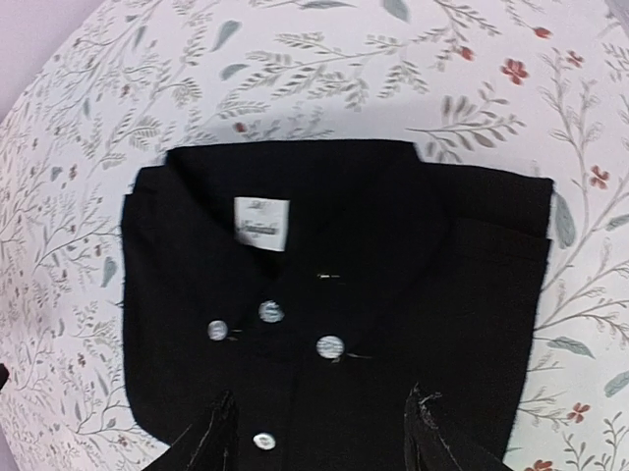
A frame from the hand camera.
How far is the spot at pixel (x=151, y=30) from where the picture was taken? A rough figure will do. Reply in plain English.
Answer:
Roughly 26 cm.
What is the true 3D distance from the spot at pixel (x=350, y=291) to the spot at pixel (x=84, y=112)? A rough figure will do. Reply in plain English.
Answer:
roughly 34 cm
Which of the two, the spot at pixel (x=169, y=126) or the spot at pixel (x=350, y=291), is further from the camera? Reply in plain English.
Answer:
The spot at pixel (x=169, y=126) is the more distant one.
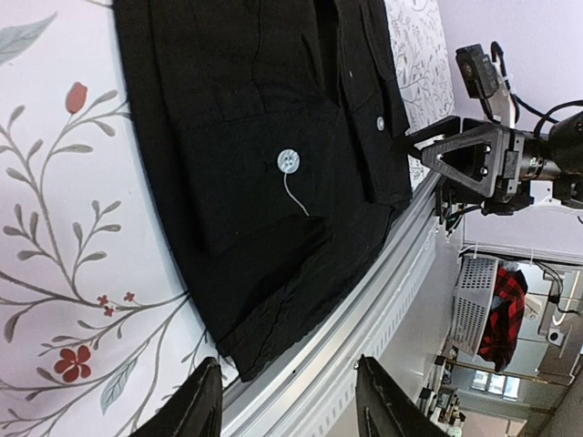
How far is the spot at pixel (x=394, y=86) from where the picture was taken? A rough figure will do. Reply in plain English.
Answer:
Roughly 27 cm.
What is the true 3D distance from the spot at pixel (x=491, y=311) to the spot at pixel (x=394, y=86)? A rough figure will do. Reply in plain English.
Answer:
roughly 75 cm
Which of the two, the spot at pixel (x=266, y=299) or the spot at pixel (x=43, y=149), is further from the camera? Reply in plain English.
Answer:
The spot at pixel (x=266, y=299) is the more distant one.
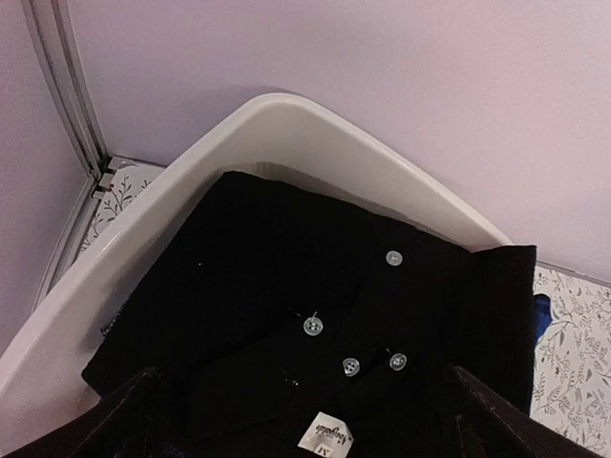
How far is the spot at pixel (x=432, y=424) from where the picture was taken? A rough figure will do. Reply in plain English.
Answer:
Roughly 16 cm.
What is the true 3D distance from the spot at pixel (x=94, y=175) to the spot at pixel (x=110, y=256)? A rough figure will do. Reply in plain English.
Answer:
roughly 27 cm
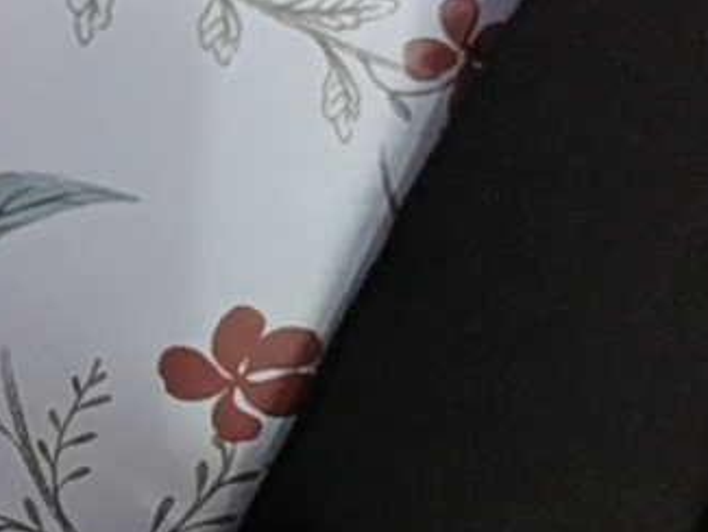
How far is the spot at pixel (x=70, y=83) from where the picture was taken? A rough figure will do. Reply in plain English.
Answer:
Roughly 7 cm.
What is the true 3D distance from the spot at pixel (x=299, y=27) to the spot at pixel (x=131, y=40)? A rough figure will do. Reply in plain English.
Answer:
roughly 2 cm
